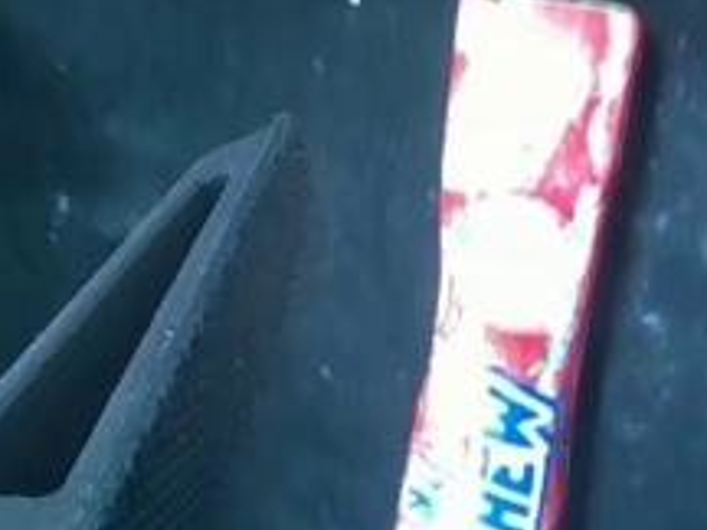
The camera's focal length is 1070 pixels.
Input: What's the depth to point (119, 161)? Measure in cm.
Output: Point (119, 161) sits about 21.1 cm away.
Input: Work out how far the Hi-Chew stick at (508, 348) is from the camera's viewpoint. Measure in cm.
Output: Around 17.4 cm.
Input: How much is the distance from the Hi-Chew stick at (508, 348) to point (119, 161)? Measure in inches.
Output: The distance is about 3.3 in.
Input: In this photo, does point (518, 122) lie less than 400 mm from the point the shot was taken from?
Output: Yep
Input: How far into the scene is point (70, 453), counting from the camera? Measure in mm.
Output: It's 96 mm away.
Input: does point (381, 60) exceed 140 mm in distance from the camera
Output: Yep
